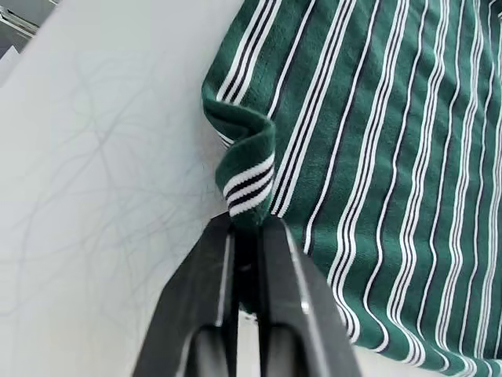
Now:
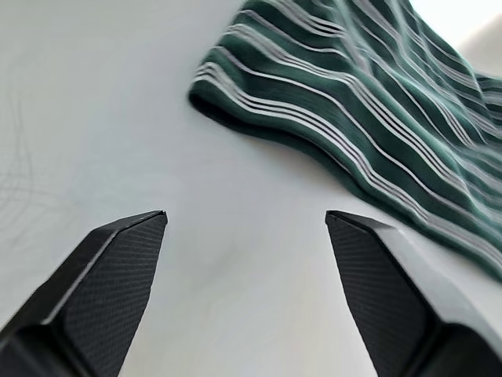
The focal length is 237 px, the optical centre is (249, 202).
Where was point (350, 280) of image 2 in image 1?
on the gripper
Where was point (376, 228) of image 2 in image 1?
on the gripper
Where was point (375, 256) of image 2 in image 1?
on the gripper
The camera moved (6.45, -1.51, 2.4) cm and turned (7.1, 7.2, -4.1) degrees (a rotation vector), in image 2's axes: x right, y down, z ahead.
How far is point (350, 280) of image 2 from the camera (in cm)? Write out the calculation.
In image 1: it moves with the camera, so can't triangulate
Depth ≈ 8.3 cm
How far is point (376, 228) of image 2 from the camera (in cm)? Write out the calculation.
In image 1: it moves with the camera, so can't triangulate
Depth ≈ 6.8 cm
